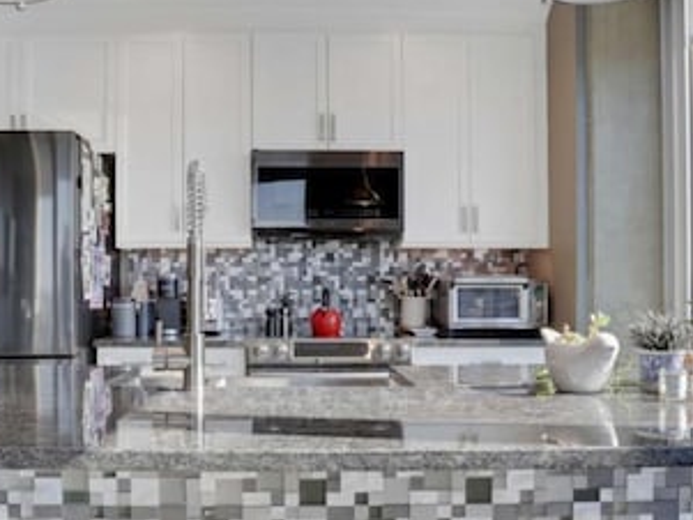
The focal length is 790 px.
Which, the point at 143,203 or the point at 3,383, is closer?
the point at 3,383

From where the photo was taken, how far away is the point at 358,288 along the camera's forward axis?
4.32 metres

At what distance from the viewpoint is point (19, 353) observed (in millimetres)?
3320

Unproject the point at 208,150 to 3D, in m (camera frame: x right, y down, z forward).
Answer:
(-0.71, -0.55, 4.02)

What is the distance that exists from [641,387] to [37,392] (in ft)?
4.58

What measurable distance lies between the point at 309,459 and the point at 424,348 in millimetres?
2621

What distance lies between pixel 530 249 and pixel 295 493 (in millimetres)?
3019

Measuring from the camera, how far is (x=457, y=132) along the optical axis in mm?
4142

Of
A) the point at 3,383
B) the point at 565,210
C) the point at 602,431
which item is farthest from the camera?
the point at 565,210

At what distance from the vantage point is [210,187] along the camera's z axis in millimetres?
4022

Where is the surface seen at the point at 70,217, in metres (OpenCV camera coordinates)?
(-1.22, -0.19, 3.42)

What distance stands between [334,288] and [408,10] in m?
1.48

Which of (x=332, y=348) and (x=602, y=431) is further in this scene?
(x=332, y=348)

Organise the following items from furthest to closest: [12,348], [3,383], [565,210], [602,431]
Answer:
[565,210] → [12,348] → [3,383] → [602,431]

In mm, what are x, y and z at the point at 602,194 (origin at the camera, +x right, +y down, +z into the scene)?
(1160, -295, 3715)

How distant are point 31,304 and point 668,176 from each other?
2.88 metres

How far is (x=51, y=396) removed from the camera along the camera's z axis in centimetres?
171

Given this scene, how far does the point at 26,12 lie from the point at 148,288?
153 centimetres

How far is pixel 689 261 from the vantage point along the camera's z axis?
3554mm

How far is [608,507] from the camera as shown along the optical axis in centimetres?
152

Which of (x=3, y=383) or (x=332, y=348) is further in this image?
(x=332, y=348)

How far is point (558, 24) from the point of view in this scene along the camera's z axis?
13.2 feet

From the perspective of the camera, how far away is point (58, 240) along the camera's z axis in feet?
11.1
